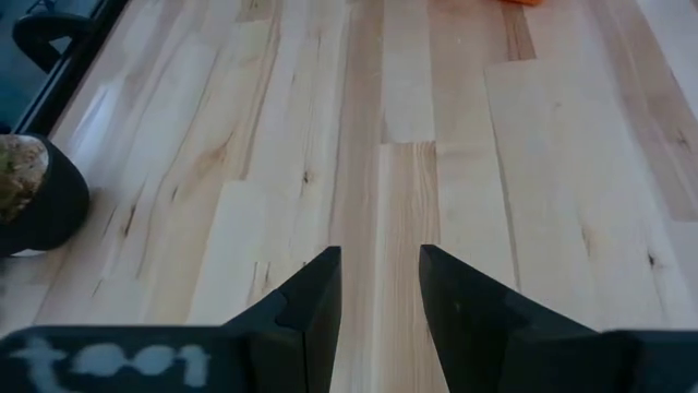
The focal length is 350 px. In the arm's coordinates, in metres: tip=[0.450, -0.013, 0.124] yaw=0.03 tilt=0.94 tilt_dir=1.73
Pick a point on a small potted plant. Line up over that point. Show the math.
Small potted plant: at (45, 194)
Spot straight below the gripper: (406, 343)
Error right in the image ~ -0.256 m
Error up in the image ~ 0.103 m
Image right, in the arm's axes = (cos(yaw), sin(yaw)) = (cos(0.03), sin(0.03)) = (1.000, 0.030)
Image up, in the arm's axes = (-sin(yaw), cos(yaw)) = (-0.030, 1.000)
Move = error right * image right + error up * image up = -0.256 * (1.000, 0.030) + 0.103 * (-0.030, 1.000) = (-0.259, 0.095) m
Goal = tip + move = (0.450, -0.013) + (-0.259, 0.095) = (0.191, 0.082) m
Length of the move = sqrt((-0.259)**2 + 0.095**2) = 0.276 m
Lined up to begin with (within 0.02 m)? 0.276 >= 0.02, so no
